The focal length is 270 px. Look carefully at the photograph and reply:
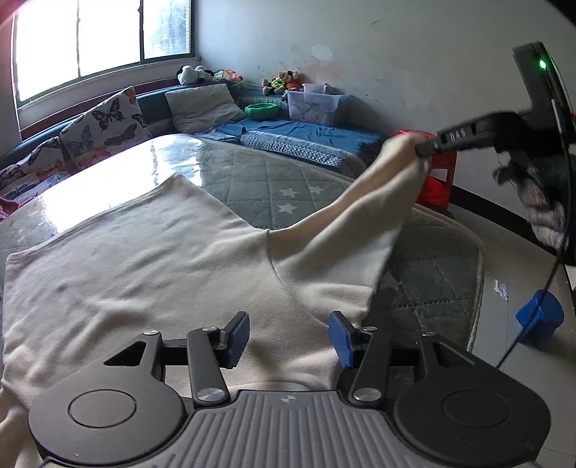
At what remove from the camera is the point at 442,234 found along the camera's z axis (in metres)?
0.281

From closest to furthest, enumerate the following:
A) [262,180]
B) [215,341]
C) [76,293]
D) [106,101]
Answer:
[215,341] → [76,293] → [262,180] → [106,101]

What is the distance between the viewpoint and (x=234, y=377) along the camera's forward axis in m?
0.148

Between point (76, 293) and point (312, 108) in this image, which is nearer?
point (76, 293)

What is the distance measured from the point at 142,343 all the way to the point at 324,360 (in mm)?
110

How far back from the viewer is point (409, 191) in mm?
250

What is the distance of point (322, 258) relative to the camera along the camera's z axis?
0.742 ft

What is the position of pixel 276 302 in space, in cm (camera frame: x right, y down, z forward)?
(-0.9, 3.6, 19.3)

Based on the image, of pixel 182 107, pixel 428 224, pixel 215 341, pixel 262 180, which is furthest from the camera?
pixel 182 107

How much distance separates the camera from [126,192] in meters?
0.345

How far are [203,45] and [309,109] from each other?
1.723m

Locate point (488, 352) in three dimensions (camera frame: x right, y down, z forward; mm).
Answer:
(828, 409, 821)

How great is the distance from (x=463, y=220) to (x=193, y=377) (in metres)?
1.968

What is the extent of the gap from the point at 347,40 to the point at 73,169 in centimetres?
211.8

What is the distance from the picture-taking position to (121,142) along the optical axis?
142.8 cm

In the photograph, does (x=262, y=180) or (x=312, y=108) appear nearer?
(x=262, y=180)

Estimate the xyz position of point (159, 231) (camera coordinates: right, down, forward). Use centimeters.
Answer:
(-13.8, -2.3, 26.0)

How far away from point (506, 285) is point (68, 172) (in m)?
2.676

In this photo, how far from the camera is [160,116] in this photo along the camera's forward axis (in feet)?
5.547

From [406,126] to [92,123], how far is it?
2172 mm

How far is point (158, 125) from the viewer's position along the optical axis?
170.0 centimetres

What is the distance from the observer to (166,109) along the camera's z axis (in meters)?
1.712

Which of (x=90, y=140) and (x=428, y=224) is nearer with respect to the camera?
(x=428, y=224)
